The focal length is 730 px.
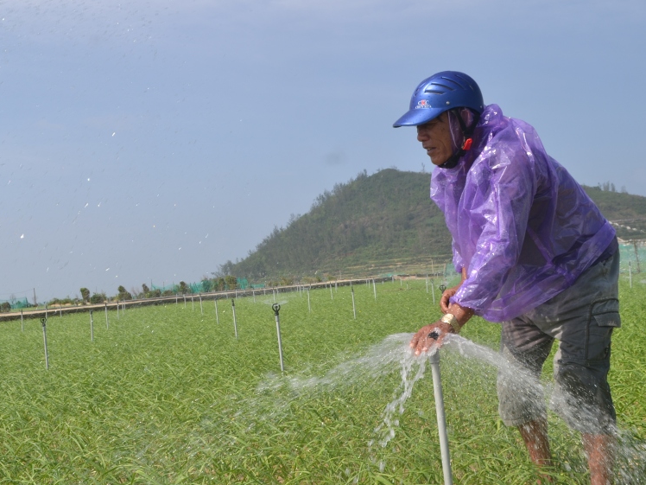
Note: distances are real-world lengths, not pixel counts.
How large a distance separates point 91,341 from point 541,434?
12121 millimetres

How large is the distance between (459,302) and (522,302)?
1.78 ft

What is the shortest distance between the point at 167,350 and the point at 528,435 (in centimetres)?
825

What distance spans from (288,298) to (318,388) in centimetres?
2839

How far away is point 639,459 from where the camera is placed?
11.6 ft

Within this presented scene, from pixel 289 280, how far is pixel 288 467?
191ft

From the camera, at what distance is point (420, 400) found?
17.3 ft

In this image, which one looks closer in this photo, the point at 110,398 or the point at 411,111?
the point at 411,111

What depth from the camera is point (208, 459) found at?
399 centimetres

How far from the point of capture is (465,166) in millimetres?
3158

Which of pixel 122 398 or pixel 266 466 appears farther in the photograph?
pixel 122 398

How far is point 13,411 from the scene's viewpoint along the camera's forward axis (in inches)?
241

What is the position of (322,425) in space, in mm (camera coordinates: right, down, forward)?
(-8, 1109, 4464)

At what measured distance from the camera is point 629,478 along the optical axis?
3.36 m

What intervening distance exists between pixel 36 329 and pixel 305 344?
13735mm

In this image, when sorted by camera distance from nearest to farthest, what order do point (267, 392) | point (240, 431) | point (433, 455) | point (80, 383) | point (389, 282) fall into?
1. point (433, 455)
2. point (240, 431)
3. point (267, 392)
4. point (80, 383)
5. point (389, 282)

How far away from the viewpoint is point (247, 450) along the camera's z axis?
4.11 m

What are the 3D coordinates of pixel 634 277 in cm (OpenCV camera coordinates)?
(1136, 130, 2818)

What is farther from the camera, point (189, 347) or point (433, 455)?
point (189, 347)

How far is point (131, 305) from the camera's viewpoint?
129ft

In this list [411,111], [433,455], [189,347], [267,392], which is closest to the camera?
[411,111]

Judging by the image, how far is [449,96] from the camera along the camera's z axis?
3.02m

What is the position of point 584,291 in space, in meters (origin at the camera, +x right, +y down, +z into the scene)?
(1.07, 0.20, 3.14)
